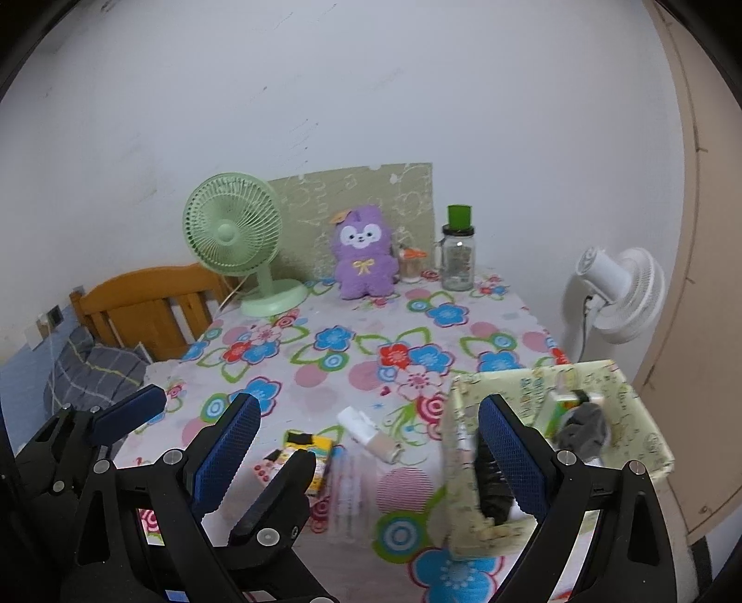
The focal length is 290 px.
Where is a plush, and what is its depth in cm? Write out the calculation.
Location: (367, 269)
Edges: (334, 254), (390, 249)
Apparent span = sqrt((390 - 334)^2 + (254 - 249)^2) = 56 px
Actual span ≈ 12.7 cm
Depth = focal length * actual span / apparent span = 290 * 12.7 / 56 = 65.8 cm
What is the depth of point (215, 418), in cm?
35.9
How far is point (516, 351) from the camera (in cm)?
41.9
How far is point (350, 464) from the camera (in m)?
0.28
